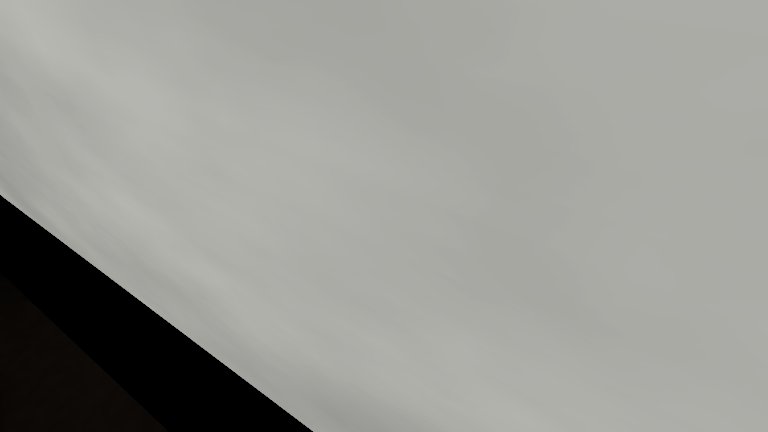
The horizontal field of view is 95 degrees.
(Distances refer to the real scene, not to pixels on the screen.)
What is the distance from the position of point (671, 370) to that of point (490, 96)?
337mm

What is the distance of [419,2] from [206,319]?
3.900 feet

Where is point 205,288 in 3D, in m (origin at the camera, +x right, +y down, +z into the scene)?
(-0.511, 0.208, 1.010)

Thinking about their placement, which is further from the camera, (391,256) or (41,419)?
(41,419)

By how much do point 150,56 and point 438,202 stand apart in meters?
0.52

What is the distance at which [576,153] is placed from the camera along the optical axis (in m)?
0.30

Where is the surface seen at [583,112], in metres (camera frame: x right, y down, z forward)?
(0.161, -0.083, 0.284)

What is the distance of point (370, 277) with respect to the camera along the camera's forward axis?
0.56 meters

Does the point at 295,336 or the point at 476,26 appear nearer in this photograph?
the point at 476,26

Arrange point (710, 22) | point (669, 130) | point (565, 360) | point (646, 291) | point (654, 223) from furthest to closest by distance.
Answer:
point (565, 360) → point (646, 291) → point (654, 223) → point (669, 130) → point (710, 22)

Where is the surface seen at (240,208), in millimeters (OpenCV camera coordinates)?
(-269, -14, 660)

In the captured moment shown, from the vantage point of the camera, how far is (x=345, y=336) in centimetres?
70.7

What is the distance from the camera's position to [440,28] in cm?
30.8

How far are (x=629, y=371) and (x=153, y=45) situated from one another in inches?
30.48

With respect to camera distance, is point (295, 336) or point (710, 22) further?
point (295, 336)

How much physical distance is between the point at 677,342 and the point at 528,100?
0.28 meters

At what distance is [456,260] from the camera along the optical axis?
17.35 inches

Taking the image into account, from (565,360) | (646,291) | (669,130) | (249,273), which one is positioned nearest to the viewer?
(669,130)

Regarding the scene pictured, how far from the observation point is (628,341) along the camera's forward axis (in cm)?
37.2

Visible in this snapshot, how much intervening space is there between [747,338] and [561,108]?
260 mm

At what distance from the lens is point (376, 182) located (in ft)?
1.45

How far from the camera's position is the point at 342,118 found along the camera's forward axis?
0.42m

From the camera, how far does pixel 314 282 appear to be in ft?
2.16
